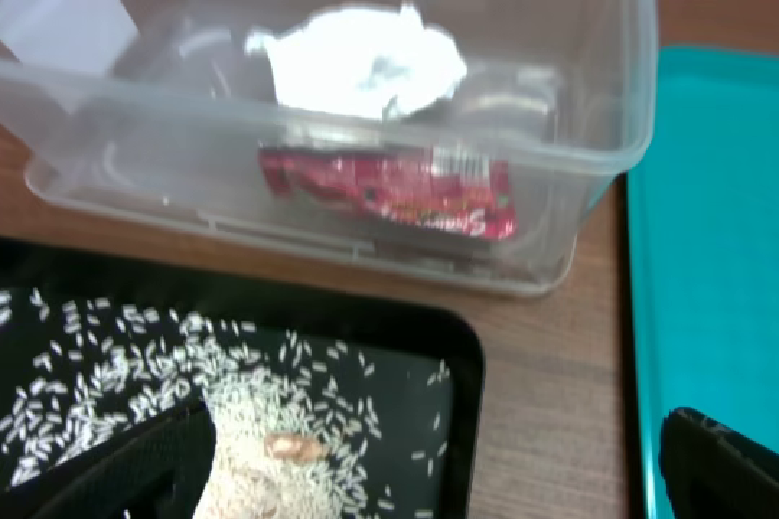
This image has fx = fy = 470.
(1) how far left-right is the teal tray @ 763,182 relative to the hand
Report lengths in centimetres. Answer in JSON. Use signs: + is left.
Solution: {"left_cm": -20.5}
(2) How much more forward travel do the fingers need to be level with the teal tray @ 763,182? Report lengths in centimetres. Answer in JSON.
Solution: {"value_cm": 21.6}
